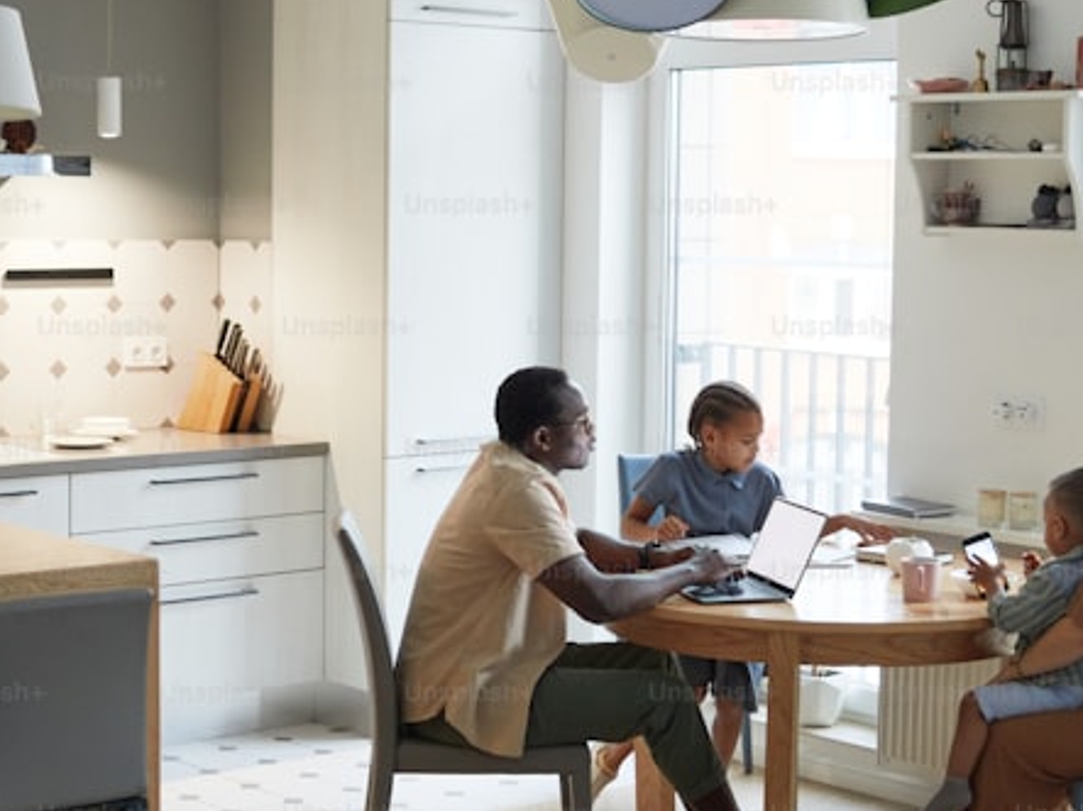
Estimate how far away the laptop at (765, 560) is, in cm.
492.6
